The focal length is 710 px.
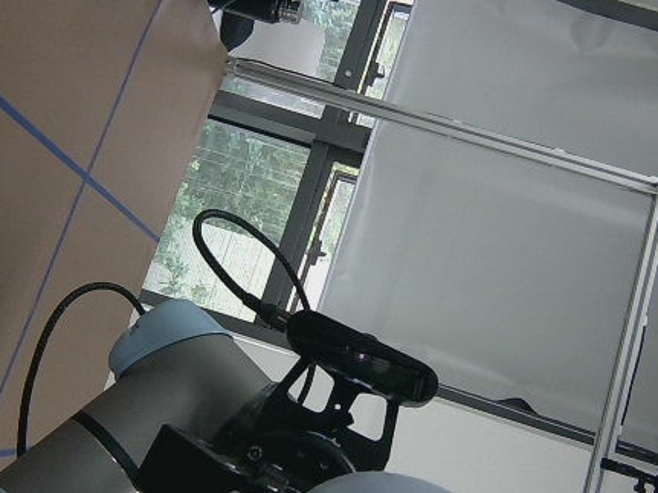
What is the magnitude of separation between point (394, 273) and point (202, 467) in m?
2.442

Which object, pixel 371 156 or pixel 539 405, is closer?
pixel 539 405

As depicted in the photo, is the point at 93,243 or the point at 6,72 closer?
the point at 6,72

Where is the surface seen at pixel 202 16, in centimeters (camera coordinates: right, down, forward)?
(-22.1, -40.2, 124.6)

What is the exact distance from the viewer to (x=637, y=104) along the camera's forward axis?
2906 millimetres

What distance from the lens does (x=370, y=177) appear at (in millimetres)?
2793

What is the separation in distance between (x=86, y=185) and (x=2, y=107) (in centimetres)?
25.6

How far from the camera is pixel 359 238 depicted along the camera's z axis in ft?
9.030

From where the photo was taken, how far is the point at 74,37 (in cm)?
85.8

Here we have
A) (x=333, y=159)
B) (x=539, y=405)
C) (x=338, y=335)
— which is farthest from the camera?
(x=333, y=159)

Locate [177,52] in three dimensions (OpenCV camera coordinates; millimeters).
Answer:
(-251, -322, 1188)

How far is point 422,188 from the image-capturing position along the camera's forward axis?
277.9 cm

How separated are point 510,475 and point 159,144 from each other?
1809 mm

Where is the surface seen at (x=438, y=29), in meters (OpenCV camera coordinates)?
(0.458, -0.904, 2.967)

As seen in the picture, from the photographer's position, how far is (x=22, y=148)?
81.8 cm

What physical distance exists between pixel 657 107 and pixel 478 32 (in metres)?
0.793

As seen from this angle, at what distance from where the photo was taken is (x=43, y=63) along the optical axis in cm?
80.9

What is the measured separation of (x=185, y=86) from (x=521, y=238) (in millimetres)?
1787

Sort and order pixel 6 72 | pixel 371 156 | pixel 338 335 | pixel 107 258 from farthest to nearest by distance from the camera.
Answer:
pixel 371 156 > pixel 107 258 > pixel 6 72 > pixel 338 335

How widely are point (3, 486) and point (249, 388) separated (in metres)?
0.160

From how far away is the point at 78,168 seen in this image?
0.973 m

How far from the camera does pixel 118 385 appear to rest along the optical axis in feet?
1.561
